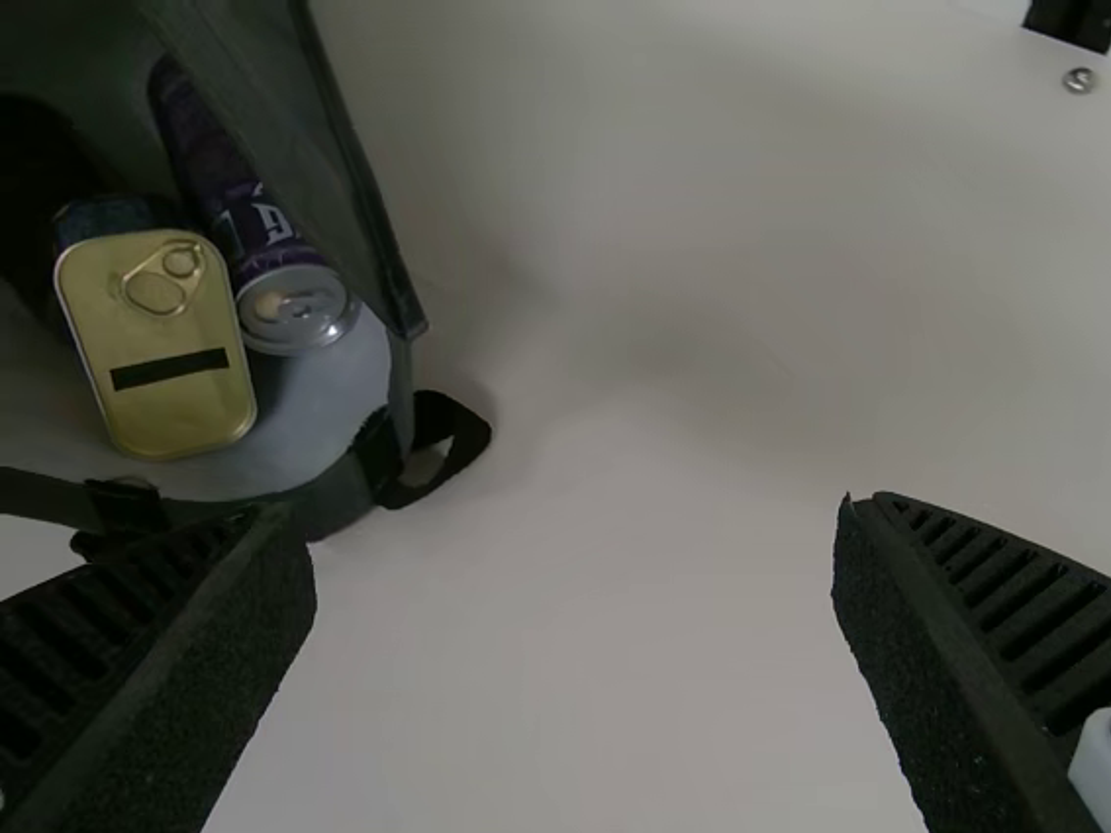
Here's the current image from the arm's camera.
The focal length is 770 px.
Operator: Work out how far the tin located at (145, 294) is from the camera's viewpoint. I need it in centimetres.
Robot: 29.6 cm
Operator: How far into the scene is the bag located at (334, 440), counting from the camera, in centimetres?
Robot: 34.4 cm
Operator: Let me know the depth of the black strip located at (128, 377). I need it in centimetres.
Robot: 30.8 cm
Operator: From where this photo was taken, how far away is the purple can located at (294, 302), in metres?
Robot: 0.334 m
